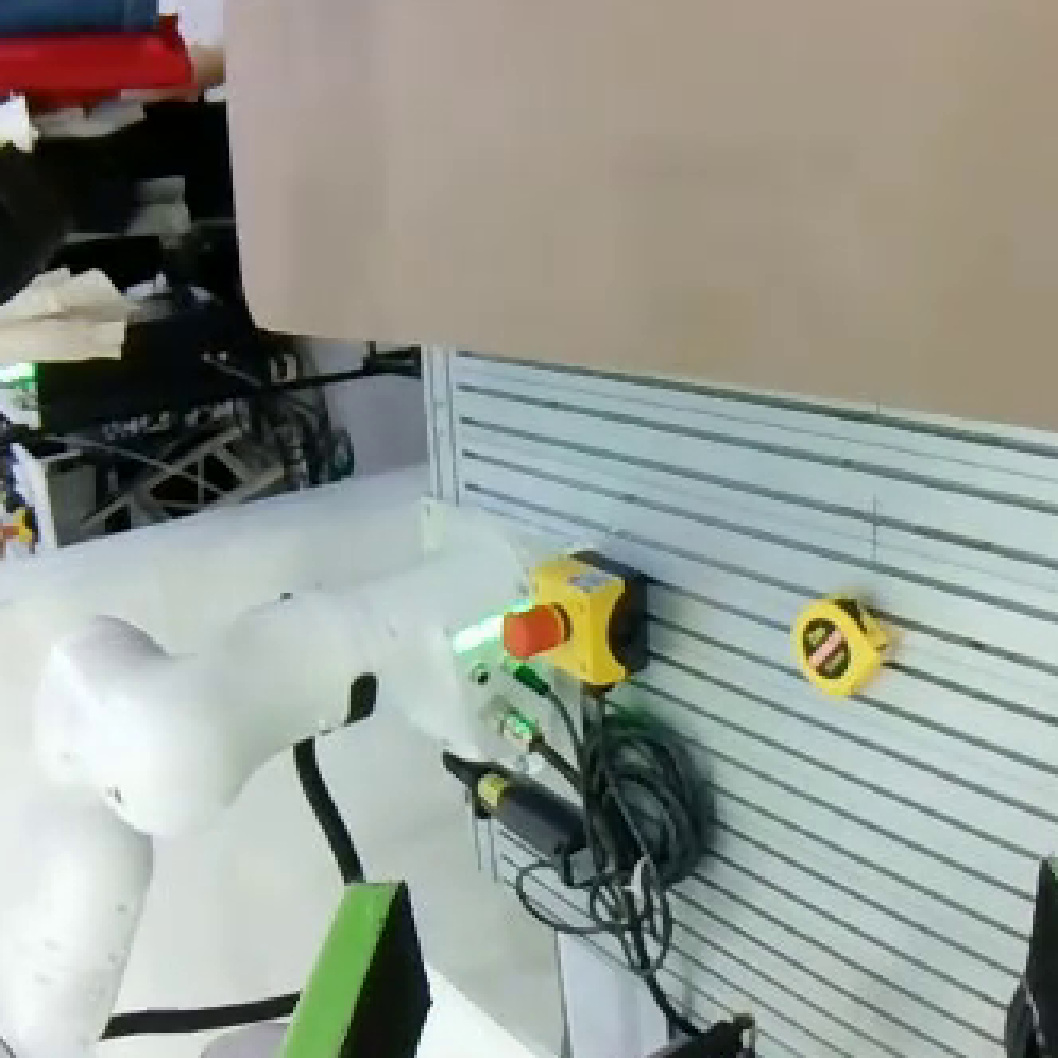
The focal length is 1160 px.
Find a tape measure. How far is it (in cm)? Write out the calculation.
Location: (839, 638)
Edges: (804, 610), (872, 677)
Apparent size = √((872 − 804)² + (677 − 610)²) = 95 px
True size ≈ 6.1 cm
Distance from the camera = focal length × true size ÷ apparent size = 1160 × 6.1 ÷ 95 = 74.5 cm
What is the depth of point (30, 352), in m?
1.56
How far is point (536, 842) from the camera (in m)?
1.00
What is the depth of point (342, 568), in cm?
207.6
